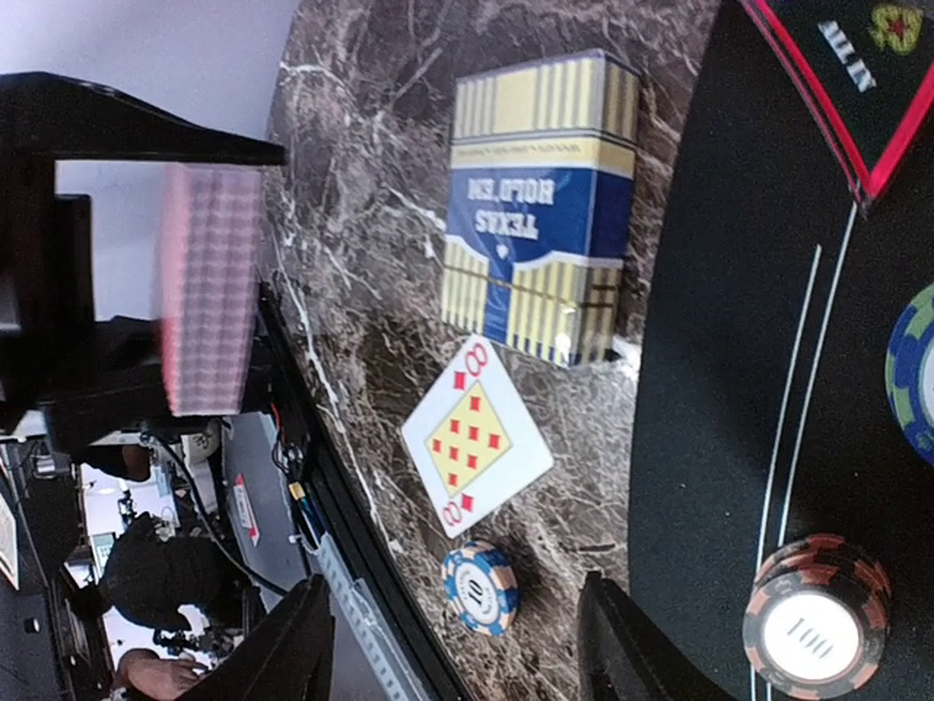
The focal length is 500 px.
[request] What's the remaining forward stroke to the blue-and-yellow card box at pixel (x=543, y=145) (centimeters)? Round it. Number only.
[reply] 9
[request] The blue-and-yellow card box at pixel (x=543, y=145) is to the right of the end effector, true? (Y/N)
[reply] Y
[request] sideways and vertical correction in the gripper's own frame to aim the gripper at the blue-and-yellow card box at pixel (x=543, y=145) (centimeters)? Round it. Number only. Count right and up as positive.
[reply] [3, 8]
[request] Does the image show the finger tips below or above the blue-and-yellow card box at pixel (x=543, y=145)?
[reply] below
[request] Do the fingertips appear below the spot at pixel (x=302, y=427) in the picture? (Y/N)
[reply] Y
